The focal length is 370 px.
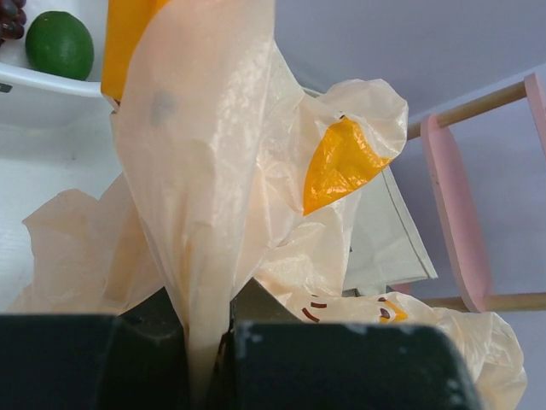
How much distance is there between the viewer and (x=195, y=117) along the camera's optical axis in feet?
0.25

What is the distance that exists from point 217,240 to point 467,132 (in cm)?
103.1

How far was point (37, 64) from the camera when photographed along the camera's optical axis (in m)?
0.35

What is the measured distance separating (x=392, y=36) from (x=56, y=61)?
625 millimetres

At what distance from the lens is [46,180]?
14.53 inches

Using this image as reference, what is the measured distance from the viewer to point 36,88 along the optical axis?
257 millimetres

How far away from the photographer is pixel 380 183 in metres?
0.59

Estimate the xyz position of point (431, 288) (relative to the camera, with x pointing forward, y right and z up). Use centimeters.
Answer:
(95.4, 39.0, -20.7)

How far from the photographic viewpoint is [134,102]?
79 mm

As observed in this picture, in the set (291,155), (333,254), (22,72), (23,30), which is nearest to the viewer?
(291,155)

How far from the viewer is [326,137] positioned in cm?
12.0

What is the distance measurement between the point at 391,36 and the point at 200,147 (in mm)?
784

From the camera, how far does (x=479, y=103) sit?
742 millimetres

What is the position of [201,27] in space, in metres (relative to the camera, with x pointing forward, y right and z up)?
(0.078, -0.015, 0.038)

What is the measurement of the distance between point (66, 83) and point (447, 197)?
64.9cm

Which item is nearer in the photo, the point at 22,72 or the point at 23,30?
the point at 22,72

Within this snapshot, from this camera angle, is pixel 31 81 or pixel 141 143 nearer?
pixel 141 143

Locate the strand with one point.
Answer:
[205, 283]
